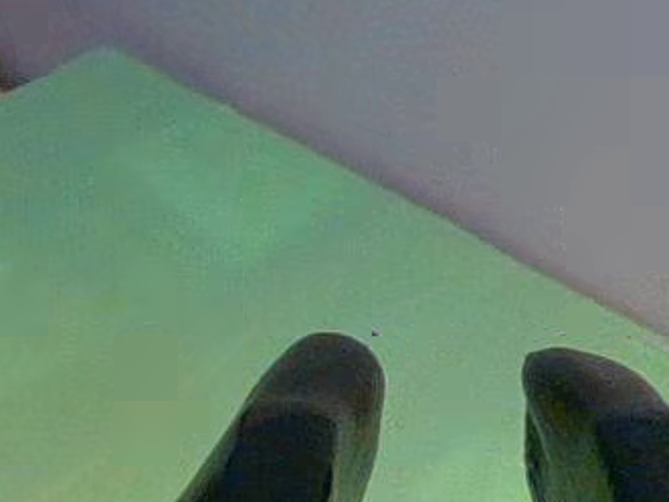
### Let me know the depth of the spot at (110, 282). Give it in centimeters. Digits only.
35.9

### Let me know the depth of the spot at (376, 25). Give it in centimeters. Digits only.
33.8

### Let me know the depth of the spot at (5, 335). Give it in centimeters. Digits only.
34.1

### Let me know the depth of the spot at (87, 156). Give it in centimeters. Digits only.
43.1

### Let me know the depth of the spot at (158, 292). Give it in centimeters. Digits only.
35.2

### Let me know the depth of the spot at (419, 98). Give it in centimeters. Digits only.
34.2

